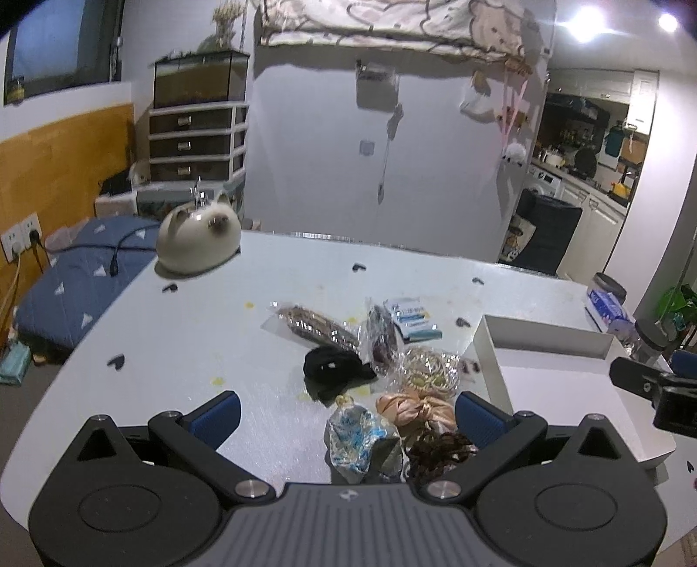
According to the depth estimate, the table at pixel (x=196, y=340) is 43.0 centimetres from the camera.
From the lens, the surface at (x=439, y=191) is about 122.9 centimetres away.
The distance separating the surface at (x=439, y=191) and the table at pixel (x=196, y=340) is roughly 113.9 centimetres.
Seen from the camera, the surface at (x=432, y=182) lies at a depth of 120.8 centimetres.
